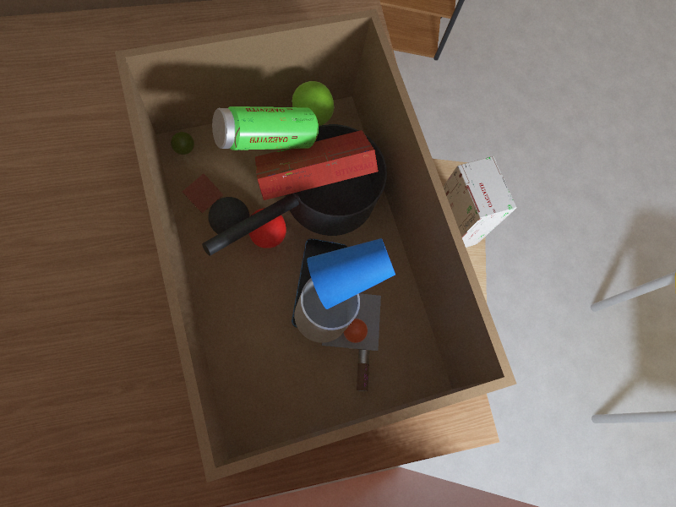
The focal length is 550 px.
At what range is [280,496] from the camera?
5.269ft

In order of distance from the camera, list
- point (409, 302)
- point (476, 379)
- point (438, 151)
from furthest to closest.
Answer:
point (438, 151) → point (409, 302) → point (476, 379)

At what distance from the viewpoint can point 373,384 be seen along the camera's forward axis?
2.950 ft

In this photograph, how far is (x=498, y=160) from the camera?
2076 mm

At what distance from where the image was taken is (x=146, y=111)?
917mm

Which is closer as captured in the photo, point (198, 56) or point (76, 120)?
point (198, 56)

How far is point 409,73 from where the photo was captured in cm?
215.1

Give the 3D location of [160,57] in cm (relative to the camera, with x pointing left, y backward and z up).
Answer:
(26.2, -80.7, 28.9)

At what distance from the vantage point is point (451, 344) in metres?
0.864

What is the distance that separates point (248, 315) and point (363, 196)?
29.7cm

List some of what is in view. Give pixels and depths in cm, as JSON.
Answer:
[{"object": "mug", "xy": [324, 315], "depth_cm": 88.5}, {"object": "box", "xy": [478, 198], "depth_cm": 83.1}, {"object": "ball", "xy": [226, 214], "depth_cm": 86.7}, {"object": "cup", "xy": [349, 271], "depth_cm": 73.8}]

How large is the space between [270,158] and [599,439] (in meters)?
1.541

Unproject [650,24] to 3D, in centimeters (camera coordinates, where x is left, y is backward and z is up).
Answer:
(-135.0, -237.0, 98.8)

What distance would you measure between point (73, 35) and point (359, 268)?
2.454ft

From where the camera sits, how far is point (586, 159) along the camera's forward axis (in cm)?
212.2

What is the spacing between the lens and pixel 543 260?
197.0 cm

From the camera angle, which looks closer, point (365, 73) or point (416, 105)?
point (365, 73)

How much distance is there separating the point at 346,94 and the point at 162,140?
0.354 meters
